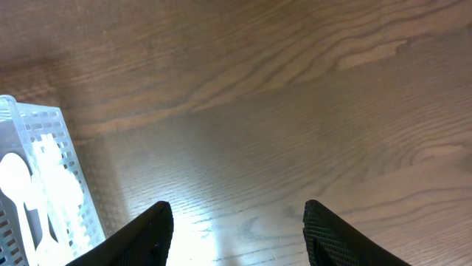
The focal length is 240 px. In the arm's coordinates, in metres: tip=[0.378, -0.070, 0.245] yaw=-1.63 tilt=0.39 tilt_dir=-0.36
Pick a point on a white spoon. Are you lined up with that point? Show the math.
White spoon: at (15, 179)
Going straight down, the gripper lands at: (213, 145)
Gap right in the image ≈ -0.266 m
Gap up in the image ≈ -0.045 m
Image right, in the arm's axes = (cos(yaw), sin(yaw)) = (cos(-1.63), sin(-1.63)) = (-0.059, -0.998)
Image up, in the arm's axes = (-sin(yaw), cos(yaw)) = (0.998, -0.059)
Move = gap right × image right + gap up × image up = -0.266 × (-0.059, -0.998) + (-0.045) × (0.998, -0.059) = (-0.029, 0.268) m
New position = tip + move = (0.378, -0.070) + (-0.029, 0.268) = (0.349, 0.198) m
Length of the move = √((-0.029)² + 0.268²) = 0.270 m
Lined up (within 0.02 m)? 0.270 ≥ 0.02, so no
